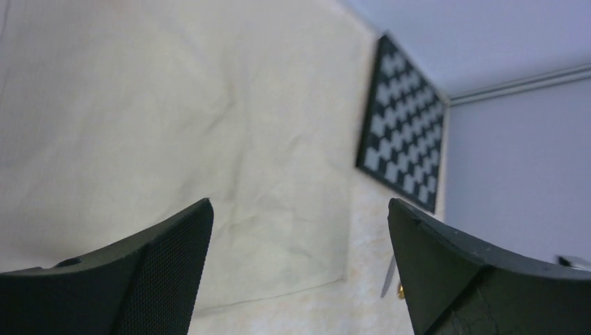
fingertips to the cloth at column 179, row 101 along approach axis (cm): 20.6
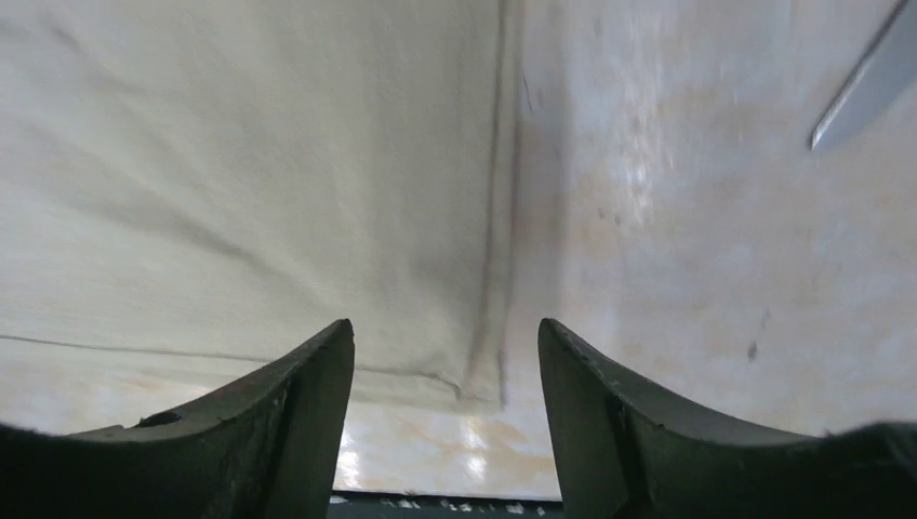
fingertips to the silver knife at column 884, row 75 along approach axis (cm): 4.2
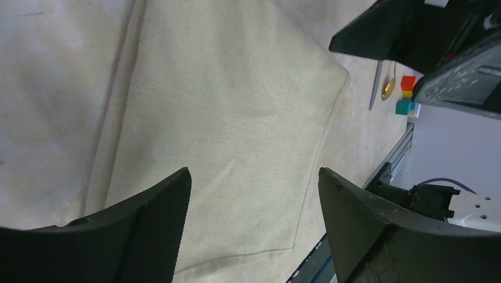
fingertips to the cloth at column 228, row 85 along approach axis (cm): 8.8
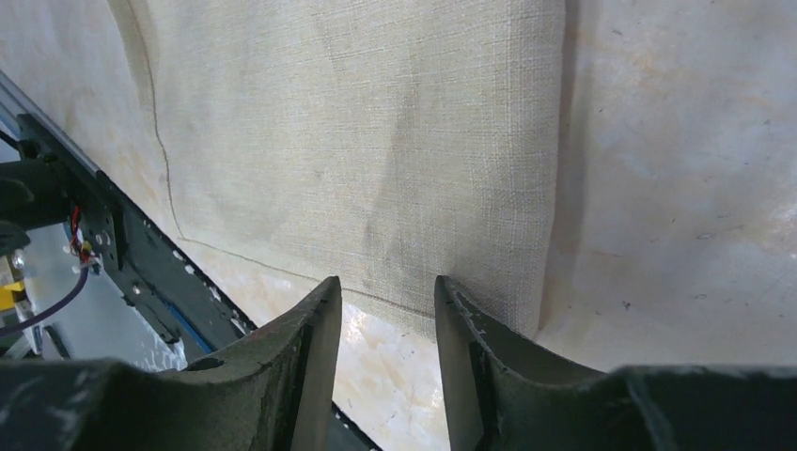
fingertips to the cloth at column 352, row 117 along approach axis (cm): 5.6
